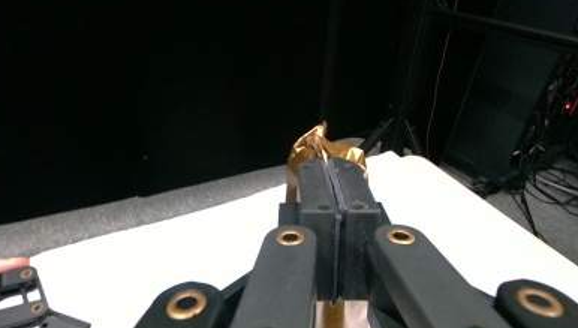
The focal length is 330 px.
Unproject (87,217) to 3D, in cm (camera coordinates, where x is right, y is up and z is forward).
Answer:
(-71.8, -19.3, 117.5)

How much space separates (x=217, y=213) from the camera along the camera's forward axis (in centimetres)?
38.2

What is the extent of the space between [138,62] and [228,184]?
1.854ft

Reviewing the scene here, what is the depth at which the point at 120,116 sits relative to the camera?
1029 mm

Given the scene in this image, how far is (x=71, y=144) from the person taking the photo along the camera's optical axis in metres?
1.020

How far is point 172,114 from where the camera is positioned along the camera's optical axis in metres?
1.094

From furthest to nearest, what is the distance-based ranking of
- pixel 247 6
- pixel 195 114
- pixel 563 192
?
1. pixel 563 192
2. pixel 195 114
3. pixel 247 6

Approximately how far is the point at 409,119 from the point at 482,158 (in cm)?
40.0

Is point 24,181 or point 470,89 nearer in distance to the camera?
point 24,181

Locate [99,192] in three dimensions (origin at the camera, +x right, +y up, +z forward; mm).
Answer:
(-663, -100, 1154)

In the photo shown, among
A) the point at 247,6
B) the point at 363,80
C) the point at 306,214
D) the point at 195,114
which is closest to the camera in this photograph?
the point at 306,214

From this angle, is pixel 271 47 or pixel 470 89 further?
pixel 470 89

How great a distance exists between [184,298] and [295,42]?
1.158 meters

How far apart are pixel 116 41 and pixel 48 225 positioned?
69.5 cm

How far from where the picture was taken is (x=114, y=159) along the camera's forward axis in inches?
43.44

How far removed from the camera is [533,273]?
32.8cm

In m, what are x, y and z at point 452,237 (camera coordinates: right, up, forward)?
(0.187, -0.083, 0.363)

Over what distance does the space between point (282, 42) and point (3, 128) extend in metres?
0.857

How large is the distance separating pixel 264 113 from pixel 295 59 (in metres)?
0.228

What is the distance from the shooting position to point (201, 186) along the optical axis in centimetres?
132.0

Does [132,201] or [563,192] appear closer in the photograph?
[132,201]

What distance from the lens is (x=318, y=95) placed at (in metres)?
1.279

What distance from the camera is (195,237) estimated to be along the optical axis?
35.2 cm
